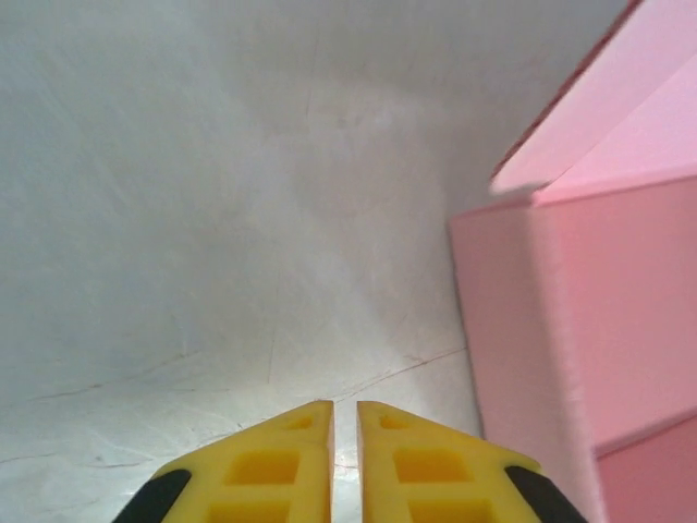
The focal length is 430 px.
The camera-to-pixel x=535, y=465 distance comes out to 6 centimetres.
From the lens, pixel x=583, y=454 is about 10 centimetres away.
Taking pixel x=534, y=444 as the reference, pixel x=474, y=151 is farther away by 2 centimetres.
